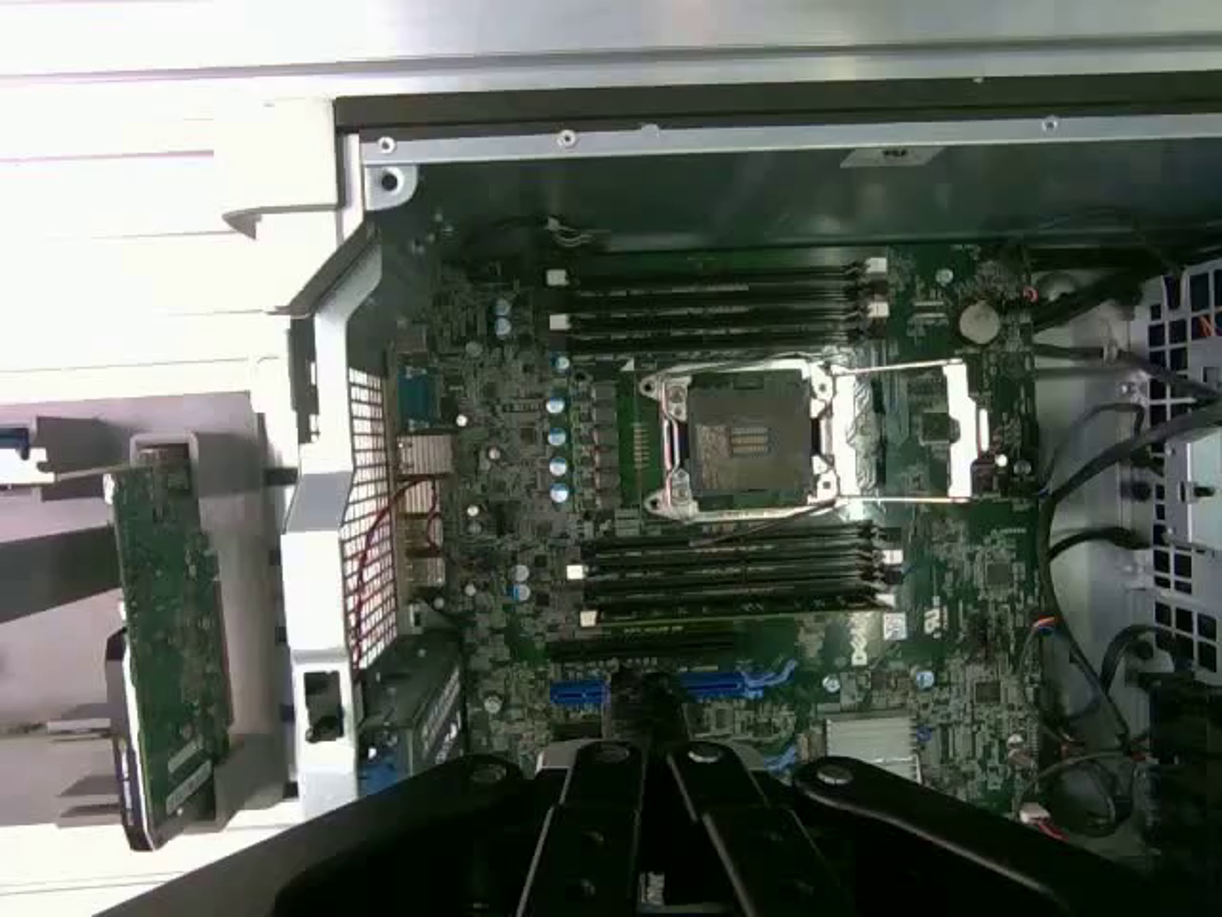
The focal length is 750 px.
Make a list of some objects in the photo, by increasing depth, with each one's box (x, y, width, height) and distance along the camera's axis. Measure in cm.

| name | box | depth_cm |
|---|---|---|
| black cable | [454, 212, 140, 48] | 30.6 |
| green motherboard | [107, 449, 124, 401] | 31.0 |
| black cable | [999, 206, 183, 69] | 33.7 |
| black cable | [1033, 342, 189, 59] | 34.6 |
| black cable | [1100, 625, 93, 65] | 35.4 |
| CPU socket | [640, 355, 349, 167] | 35.9 |
| green motherboard | [393, 245, 646, 567] | 35.9 |
| black cable | [1016, 621, 86, 122] | 36.8 |
| black cable | [1043, 760, 89, 79] | 36.8 |
| black cable | [1033, 269, 118, 65] | 37.3 |
| black cable | [1048, 525, 103, 35] | 38.0 |

